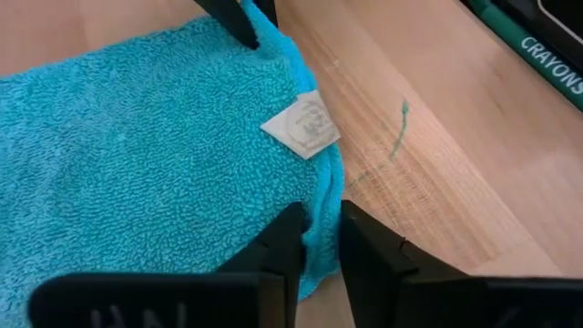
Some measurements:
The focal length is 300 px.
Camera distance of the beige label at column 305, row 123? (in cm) approximately 11.0 cm
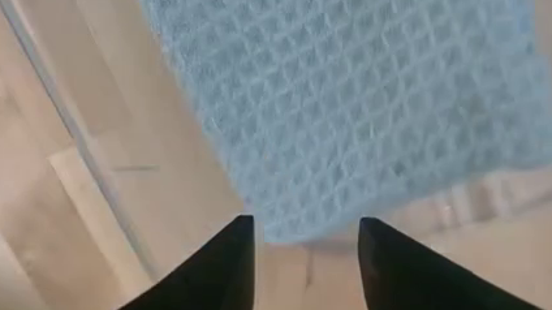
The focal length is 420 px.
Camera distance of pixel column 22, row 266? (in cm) approximately 21.3 cm
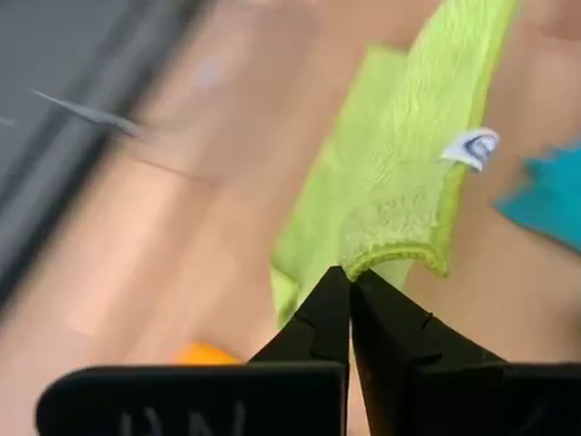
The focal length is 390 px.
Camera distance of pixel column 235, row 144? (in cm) approximately 39.5 cm
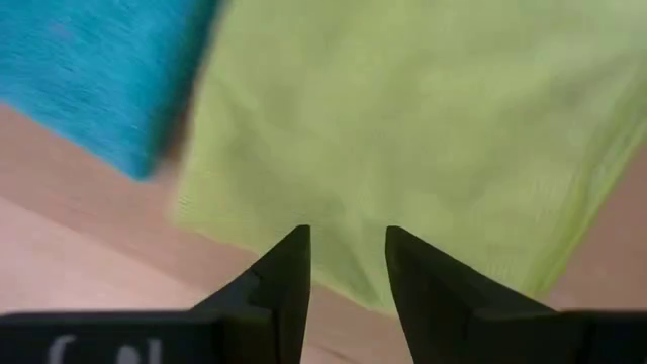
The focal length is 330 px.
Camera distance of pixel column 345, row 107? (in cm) approximately 13.5 cm
